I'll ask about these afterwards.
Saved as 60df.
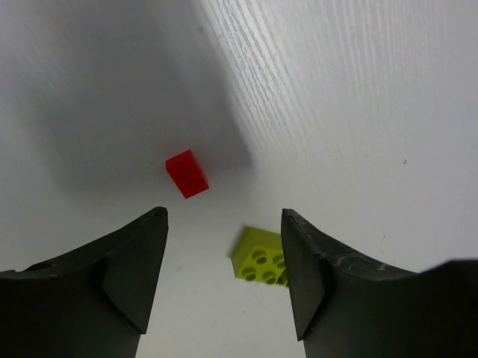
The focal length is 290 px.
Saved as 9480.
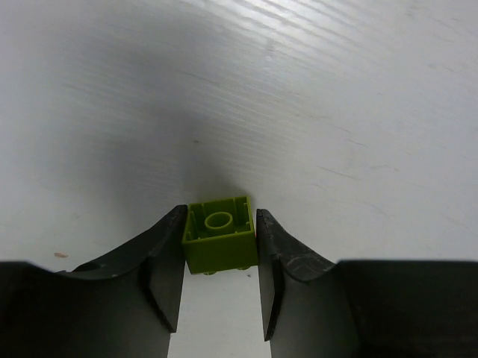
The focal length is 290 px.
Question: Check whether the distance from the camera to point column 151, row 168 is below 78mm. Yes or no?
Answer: no

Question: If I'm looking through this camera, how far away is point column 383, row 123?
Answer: 147mm

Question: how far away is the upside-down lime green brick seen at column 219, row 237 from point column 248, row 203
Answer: 27mm

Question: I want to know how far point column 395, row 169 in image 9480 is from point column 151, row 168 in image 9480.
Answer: 132mm

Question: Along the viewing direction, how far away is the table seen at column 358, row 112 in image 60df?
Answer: 176mm

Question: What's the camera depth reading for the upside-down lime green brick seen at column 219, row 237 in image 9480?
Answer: 126mm

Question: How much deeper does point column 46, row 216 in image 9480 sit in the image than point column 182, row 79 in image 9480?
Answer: 24mm

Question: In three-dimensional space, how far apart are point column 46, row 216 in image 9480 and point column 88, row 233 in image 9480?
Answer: 22mm

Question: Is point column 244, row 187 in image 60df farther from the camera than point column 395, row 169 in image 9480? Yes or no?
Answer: yes

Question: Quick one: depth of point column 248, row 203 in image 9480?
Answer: 146mm

